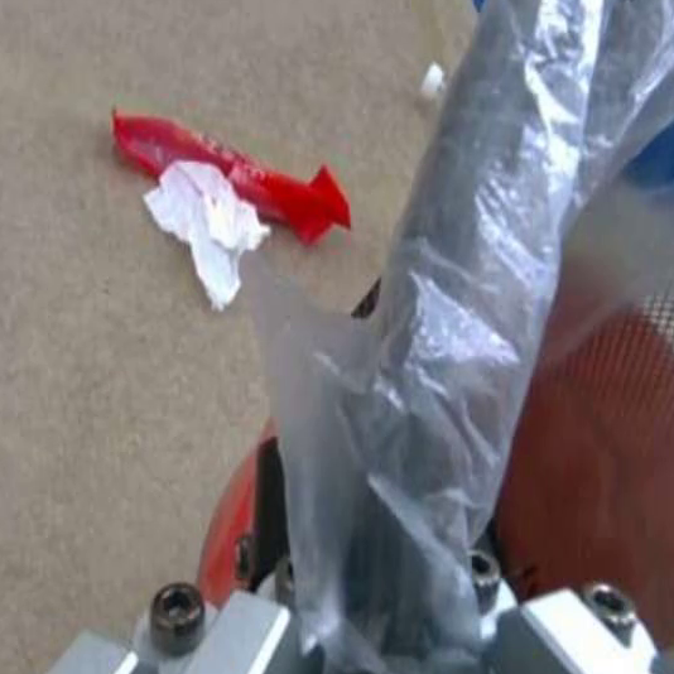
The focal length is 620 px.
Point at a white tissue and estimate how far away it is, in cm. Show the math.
Location: (196, 203)
Endpoints: (186, 243), (246, 203)
Span in the image = sqrt((246 - 186)^2 + (243 - 203)^2) = 72 px
True span ≈ 6.6 cm
Depth = focal length * true span / span in the image = 620 * 6.6 / 72 = 56.8 cm
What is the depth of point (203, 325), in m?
0.529
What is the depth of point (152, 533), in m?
0.443
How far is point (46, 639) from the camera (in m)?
0.388
